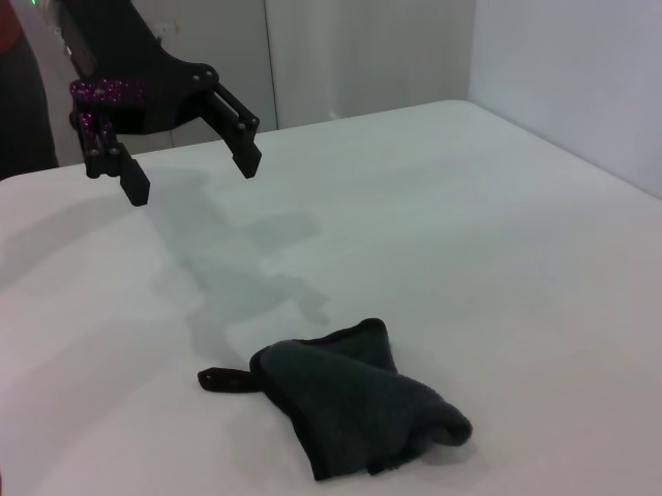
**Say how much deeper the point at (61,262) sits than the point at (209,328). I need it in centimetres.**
8.1 centimeters

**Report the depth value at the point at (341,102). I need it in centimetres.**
153.5 centimeters

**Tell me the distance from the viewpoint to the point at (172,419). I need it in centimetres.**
38.7 centimeters

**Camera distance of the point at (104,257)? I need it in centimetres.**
54.7 centimeters

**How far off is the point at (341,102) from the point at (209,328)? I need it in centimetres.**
115.7 centimeters

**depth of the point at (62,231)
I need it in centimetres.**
58.8 centimeters

